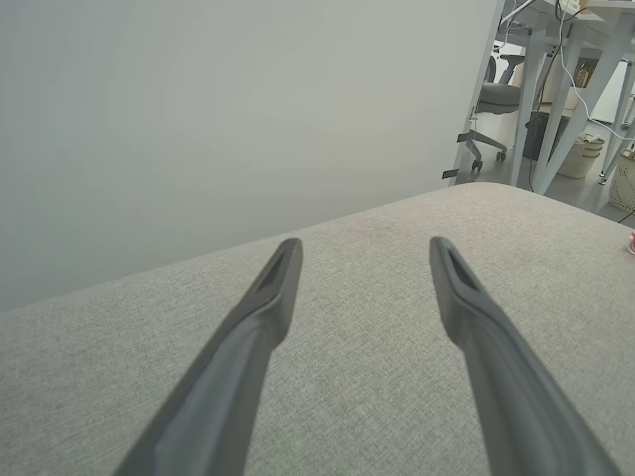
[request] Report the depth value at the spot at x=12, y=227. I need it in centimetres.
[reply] The depth is 39.3 cm.
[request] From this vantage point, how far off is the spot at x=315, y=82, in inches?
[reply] About 19.7 in from the camera.
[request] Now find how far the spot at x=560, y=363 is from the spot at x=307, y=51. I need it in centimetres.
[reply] About 48.5 cm apart.
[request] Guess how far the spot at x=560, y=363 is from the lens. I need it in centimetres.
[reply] The depth is 19.4 cm.
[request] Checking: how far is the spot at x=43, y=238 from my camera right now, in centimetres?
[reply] Roughly 41.5 cm from the viewpoint.
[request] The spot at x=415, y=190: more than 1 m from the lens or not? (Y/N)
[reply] N
